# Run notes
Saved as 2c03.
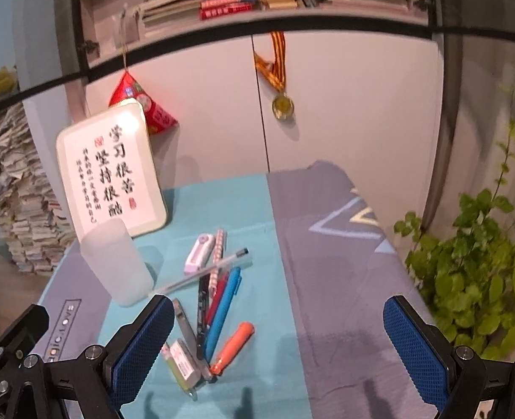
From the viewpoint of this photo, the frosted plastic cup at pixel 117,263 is 27.0 cm away.
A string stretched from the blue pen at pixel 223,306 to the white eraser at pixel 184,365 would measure 8.5 cm.
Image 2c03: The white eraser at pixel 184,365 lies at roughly 21.3 cm from the camera.
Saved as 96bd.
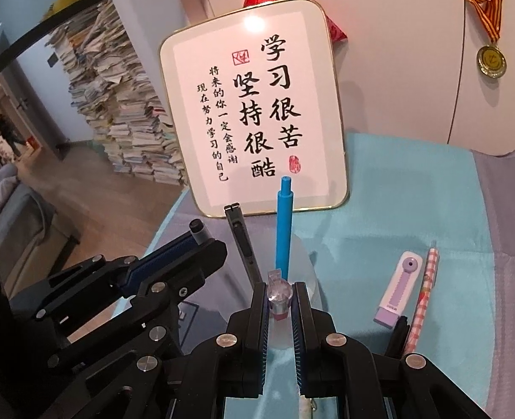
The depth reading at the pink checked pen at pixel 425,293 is 19.5 cm.
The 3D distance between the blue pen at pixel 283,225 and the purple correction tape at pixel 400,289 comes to 12.9 cm.
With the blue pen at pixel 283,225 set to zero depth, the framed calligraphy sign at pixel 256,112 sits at 9.3 cm.
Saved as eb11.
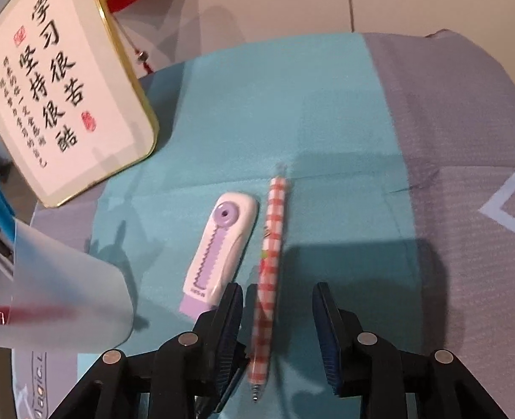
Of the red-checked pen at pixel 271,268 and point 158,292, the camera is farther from point 158,292.
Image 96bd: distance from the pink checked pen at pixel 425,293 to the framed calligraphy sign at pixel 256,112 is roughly 24.8 cm
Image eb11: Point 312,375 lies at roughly 11.2 cm from the camera.
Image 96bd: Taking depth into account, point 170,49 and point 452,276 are 39.3 cm apart.
